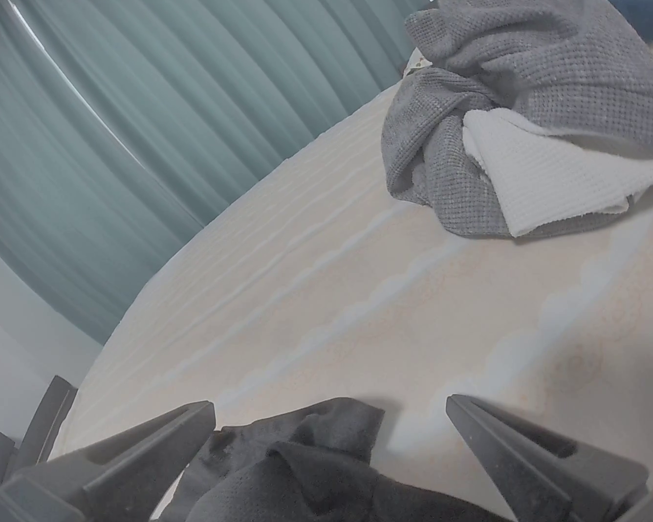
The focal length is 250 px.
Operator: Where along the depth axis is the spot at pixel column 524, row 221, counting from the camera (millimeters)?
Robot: Depth: 102 mm.
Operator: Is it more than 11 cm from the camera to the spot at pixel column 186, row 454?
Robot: no
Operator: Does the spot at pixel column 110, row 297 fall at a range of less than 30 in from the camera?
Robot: no
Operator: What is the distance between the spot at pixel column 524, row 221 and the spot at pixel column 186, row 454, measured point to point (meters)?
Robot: They're about 0.169 m apart.
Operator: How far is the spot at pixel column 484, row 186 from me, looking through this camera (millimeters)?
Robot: That's 124 mm.
